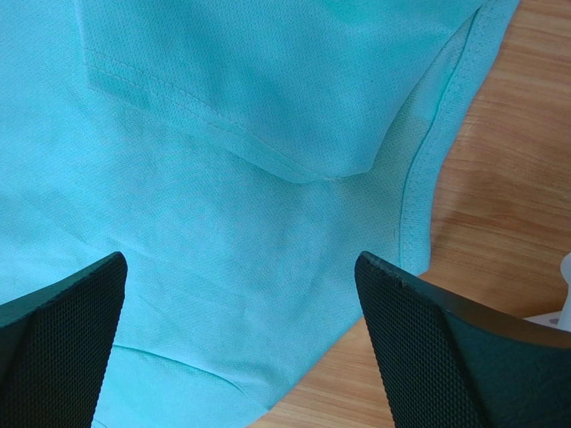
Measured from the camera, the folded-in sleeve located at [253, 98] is 7.5 in away.
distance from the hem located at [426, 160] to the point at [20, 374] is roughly 7.2 in
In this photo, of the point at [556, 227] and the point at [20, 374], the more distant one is the point at [556, 227].
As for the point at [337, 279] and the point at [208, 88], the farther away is the point at [337, 279].
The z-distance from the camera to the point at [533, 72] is 7.1 in.
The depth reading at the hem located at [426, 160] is 7.7 in.
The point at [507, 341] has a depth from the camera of 2.7 in.
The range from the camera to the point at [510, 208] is 7.9 in.
